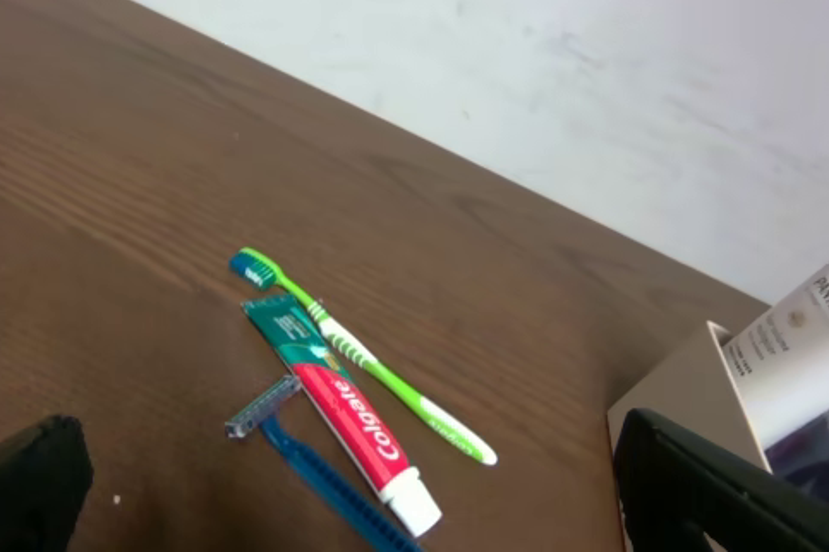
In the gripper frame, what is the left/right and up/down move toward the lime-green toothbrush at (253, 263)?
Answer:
Left by 51 millimeters, down by 86 millimeters
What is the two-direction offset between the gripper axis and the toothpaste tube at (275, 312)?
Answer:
Left by 35 millimeters, down by 97 millimeters
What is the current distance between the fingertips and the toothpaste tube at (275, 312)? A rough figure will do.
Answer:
215 millimeters
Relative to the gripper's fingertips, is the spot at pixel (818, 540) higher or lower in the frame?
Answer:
Lower
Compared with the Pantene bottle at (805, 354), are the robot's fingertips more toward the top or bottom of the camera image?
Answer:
Bottom
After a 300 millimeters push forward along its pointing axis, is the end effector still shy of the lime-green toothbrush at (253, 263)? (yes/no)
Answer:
No
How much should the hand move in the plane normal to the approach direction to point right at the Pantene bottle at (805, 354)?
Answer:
Right by 214 millimeters, down by 83 millimeters
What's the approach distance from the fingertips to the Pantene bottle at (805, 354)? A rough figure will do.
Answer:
134 millimeters
